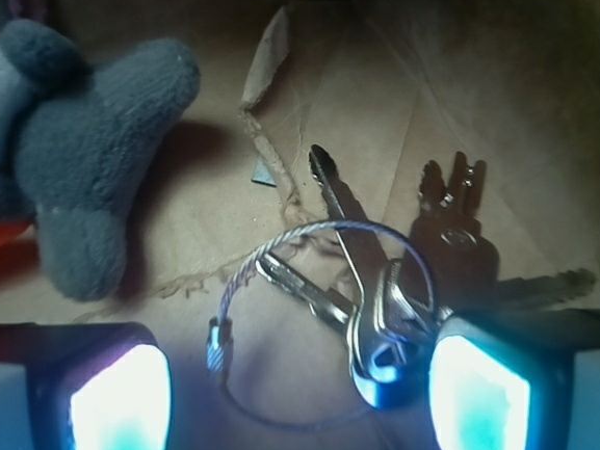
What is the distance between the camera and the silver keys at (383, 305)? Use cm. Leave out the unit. 8.0
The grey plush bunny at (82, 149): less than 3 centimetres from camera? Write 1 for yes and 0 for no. 0
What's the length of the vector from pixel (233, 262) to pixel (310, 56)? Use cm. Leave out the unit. 6.4
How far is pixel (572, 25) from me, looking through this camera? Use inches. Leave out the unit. 2.9
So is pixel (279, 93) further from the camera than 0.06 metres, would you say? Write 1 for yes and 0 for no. 1
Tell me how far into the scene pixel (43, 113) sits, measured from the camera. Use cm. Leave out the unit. 6.6
